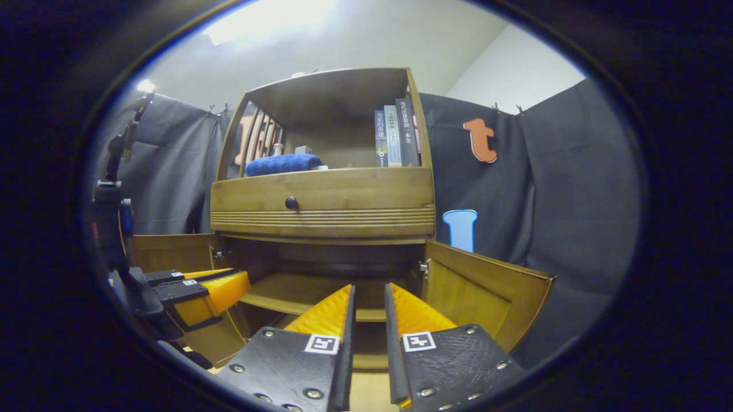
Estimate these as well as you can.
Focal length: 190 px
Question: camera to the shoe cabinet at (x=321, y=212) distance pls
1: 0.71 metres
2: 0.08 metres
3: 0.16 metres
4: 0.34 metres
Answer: 4

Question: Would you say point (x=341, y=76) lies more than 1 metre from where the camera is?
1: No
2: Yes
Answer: 1

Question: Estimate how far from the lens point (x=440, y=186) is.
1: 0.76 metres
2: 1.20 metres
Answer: 1

